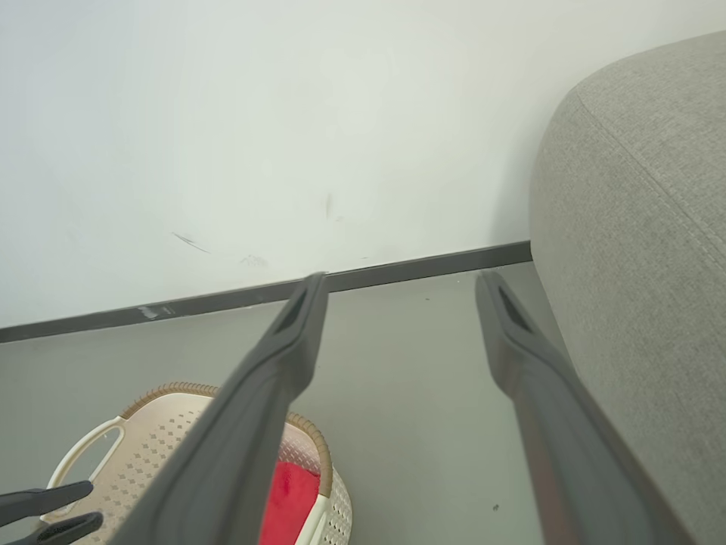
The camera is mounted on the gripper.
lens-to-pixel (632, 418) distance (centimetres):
23.3
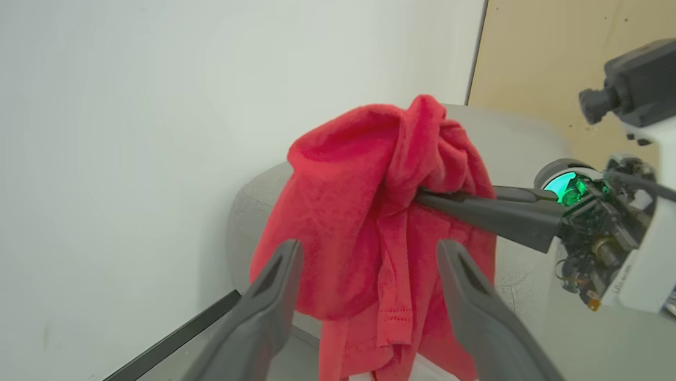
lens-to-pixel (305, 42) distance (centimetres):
72.4
